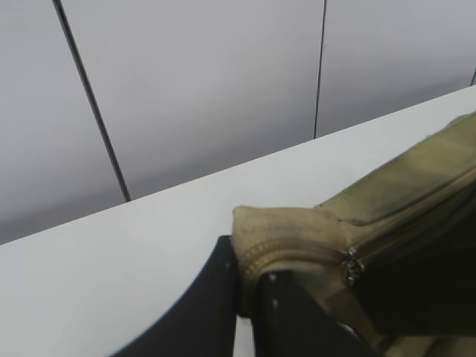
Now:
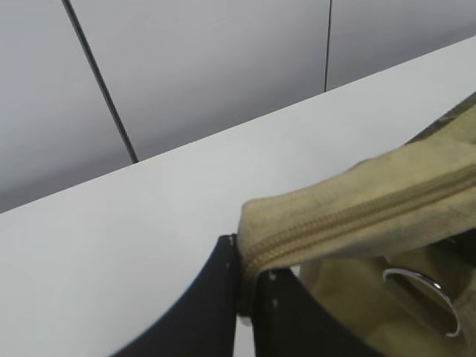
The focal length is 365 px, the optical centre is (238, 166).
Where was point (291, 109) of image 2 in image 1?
[281, 154]
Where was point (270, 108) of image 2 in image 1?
[261, 151]
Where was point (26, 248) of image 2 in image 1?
[12, 283]
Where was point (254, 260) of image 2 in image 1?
on the gripper
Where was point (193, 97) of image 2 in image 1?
[188, 138]
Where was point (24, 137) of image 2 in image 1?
[20, 172]
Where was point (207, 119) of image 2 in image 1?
[200, 160]
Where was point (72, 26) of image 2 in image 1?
[77, 70]
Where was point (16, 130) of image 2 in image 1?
[13, 165]
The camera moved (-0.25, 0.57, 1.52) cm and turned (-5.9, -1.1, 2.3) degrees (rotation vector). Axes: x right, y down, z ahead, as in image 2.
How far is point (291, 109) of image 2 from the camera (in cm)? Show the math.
Same point in image 1: (281, 154)
Lens distortion: small
With the camera's turn undone = (281, 154) rotated by (5.9, 1.1, -2.3) degrees = (287, 114)
Parallax in y = 114 - 109 = 5 px, too small to triangulate
Estimated depth ~ 51.6 cm
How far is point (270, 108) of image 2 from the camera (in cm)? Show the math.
Same point in image 1: (261, 151)
Lens distortion: small
With the camera's turn undone = (261, 151) rotated by (5.9, 1.1, -2.3) degrees = (267, 112)
Parallax in y = 112 - 108 = 4 px, too small to triangulate
Estimated depth ~ 61.1 cm
